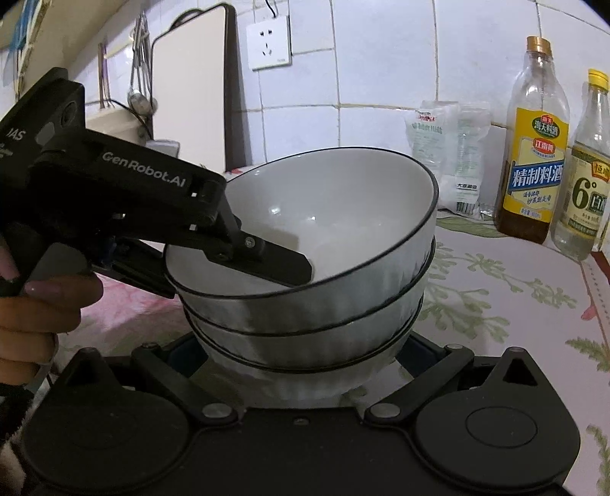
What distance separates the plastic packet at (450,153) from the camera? roughly 30.0cm
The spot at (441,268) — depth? roughly 23.7cm
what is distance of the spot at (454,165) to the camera roughly 30.2cm
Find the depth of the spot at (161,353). roughly 8.5cm
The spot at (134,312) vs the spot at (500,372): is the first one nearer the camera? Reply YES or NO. NO
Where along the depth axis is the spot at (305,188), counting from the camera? roughly 15.1cm
